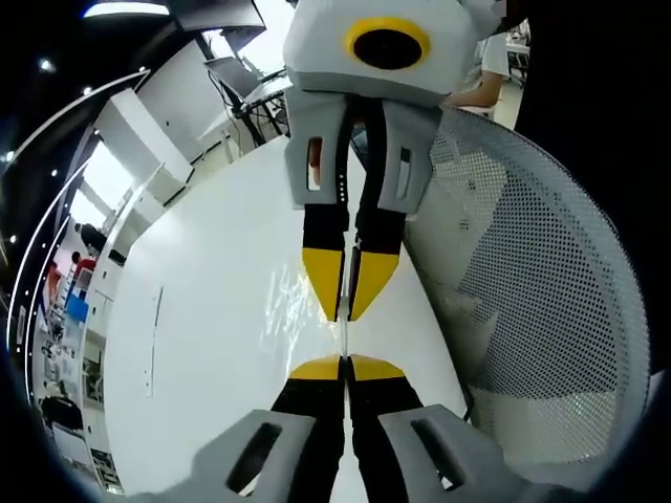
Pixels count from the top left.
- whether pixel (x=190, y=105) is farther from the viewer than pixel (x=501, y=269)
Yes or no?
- yes
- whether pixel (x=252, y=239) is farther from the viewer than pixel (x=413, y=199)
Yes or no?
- yes
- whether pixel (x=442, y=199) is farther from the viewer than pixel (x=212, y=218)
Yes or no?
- no
